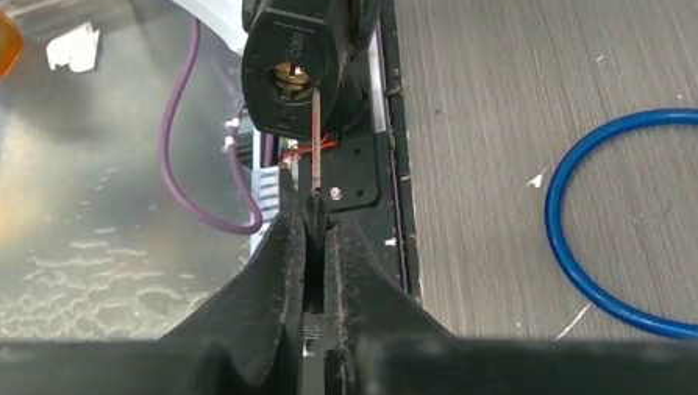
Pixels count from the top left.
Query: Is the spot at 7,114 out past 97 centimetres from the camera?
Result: No
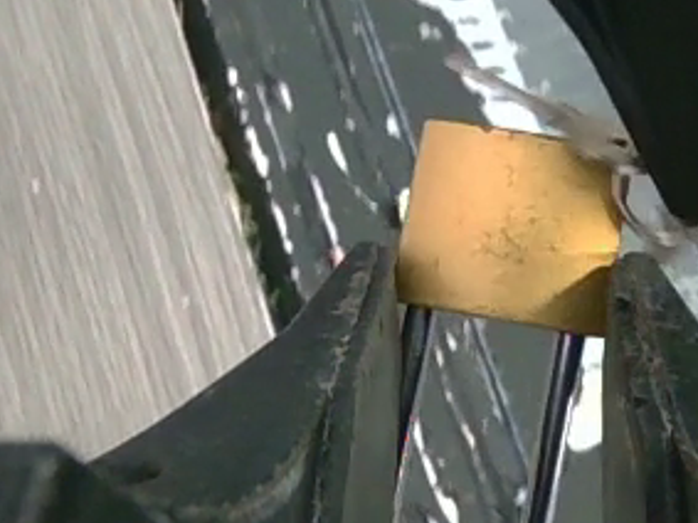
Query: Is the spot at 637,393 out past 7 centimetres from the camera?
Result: Yes
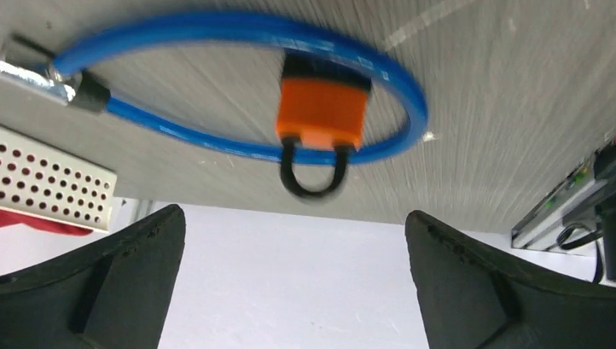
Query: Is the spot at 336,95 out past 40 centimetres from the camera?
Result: No
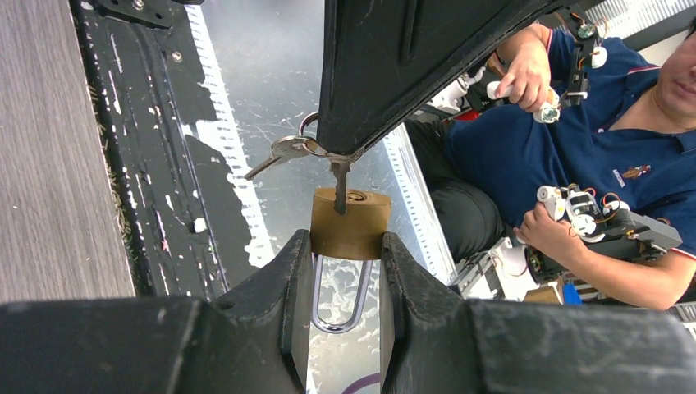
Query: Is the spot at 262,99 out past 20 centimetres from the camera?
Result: Yes
